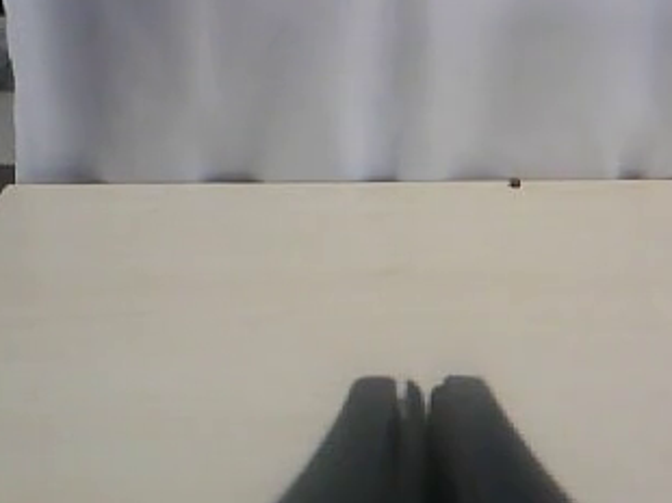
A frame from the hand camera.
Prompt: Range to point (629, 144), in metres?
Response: 0.659 metres.

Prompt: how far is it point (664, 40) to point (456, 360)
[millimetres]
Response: 258 millimetres.

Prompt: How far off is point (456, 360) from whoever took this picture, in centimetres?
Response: 49.9 centimetres.

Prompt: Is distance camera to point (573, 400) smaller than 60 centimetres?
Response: Yep.

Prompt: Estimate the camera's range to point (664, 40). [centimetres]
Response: 62.2 centimetres.

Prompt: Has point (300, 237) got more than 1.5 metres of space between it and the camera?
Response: Nope.

